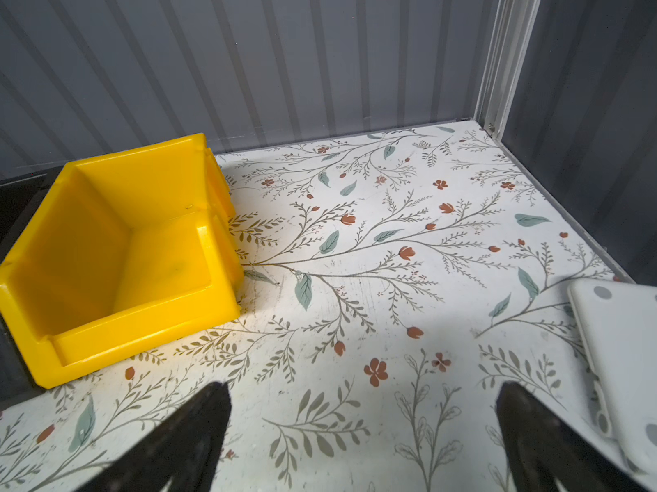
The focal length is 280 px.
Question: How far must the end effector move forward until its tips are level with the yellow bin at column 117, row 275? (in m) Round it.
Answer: About 0.15 m

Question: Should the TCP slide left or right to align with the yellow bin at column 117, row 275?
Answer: Left

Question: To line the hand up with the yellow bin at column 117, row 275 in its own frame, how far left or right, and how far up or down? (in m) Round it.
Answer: 0.23 m to the left and 0.05 m down

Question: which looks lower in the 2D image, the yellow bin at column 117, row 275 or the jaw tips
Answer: The jaw tips

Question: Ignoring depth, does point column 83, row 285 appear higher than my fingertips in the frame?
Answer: Yes

